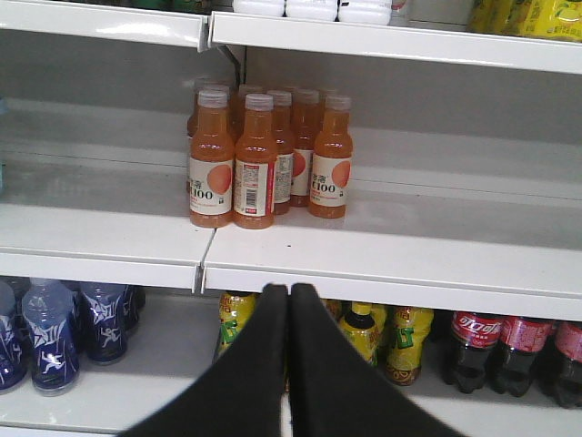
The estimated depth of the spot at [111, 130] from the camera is 0.86 metres.
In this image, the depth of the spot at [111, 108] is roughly 0.85 metres.
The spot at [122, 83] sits 0.84 metres from the camera.
